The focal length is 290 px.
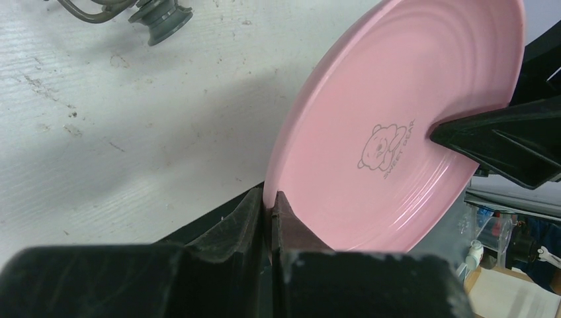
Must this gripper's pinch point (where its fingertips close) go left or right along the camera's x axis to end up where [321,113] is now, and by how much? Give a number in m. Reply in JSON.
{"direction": "right", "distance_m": 0.026}

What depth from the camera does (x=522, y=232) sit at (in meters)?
1.24

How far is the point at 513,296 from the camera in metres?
2.25

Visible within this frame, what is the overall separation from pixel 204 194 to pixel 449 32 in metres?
0.22

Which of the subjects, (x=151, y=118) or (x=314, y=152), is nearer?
(x=314, y=152)

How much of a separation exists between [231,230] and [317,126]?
0.253 ft

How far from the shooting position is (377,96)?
0.16 m

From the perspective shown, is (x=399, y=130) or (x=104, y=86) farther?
(x=104, y=86)

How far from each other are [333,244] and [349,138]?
77 mm

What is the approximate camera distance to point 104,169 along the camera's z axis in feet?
0.70

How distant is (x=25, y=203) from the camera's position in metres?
0.19

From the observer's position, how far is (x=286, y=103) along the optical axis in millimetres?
316

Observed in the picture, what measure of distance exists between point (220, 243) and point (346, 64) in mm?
103

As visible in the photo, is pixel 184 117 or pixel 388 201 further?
pixel 184 117

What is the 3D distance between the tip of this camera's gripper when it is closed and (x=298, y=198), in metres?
0.02

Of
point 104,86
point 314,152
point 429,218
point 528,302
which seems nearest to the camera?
point 314,152

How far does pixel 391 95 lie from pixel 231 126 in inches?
6.23

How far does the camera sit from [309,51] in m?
0.33

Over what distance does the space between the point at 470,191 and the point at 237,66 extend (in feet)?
2.41

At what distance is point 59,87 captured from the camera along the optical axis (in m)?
0.19

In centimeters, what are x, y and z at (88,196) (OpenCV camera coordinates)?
(-14.1, 2.5, 21.0)

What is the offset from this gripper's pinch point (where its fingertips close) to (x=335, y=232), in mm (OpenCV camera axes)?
(43, 31, 46)

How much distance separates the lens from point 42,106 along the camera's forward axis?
0.611 ft

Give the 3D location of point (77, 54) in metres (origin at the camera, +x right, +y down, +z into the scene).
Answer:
(-0.138, -0.074, 0.194)

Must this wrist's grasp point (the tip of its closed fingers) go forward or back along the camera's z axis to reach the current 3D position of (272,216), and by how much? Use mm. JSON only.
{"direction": "back", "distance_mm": 43}

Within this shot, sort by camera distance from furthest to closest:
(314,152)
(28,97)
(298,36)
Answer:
(298,36) → (28,97) → (314,152)

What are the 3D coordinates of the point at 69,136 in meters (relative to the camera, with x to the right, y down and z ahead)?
(-0.146, -0.018, 0.198)
